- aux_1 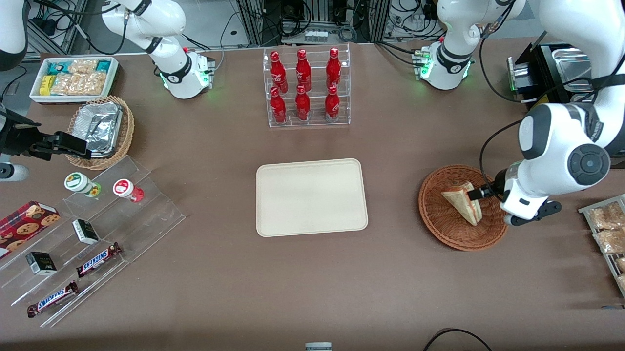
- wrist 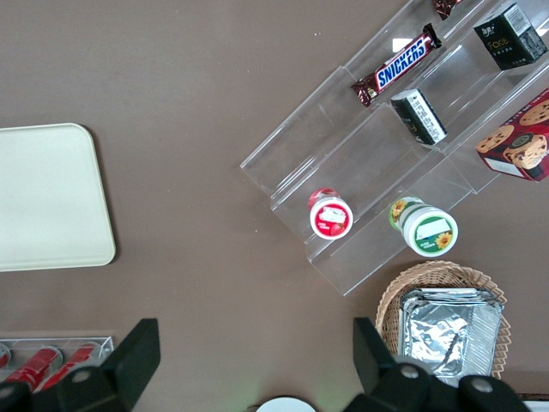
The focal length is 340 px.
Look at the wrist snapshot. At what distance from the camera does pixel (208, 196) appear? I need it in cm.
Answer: Roughly 60.9 centimetres
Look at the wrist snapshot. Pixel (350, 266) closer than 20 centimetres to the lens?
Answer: No
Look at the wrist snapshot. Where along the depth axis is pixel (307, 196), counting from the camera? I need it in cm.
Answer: Roughly 57.8 centimetres
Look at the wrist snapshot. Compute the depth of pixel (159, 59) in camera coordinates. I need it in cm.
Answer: Roughly 55.6 centimetres
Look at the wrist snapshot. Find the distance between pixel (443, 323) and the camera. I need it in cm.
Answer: Roughly 58.0 centimetres
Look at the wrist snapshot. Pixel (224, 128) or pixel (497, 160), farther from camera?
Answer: Pixel (224, 128)
